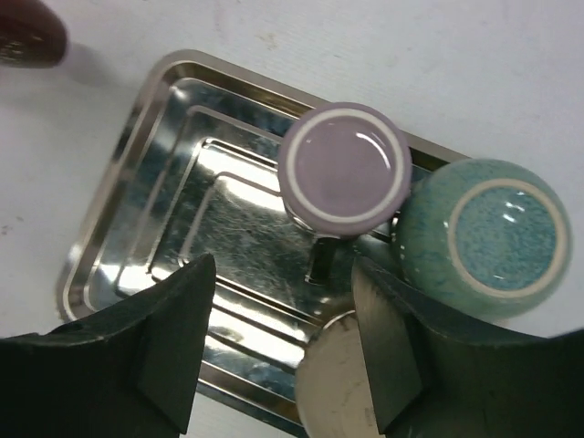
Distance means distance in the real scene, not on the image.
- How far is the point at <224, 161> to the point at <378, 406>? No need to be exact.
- 24 centimeters
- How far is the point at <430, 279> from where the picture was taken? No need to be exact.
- 22 centimeters
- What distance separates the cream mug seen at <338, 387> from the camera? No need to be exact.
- 21 centimeters
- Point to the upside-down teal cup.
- <479, 237>
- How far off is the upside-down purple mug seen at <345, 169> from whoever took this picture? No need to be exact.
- 22 centimeters
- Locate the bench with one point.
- No bench in view, so I can't say.
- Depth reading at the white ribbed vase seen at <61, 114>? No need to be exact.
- I can't find the white ribbed vase in this picture.
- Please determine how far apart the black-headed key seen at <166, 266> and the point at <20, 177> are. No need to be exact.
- There isn't a black-headed key in this view.
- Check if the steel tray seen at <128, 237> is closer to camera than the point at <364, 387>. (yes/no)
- no
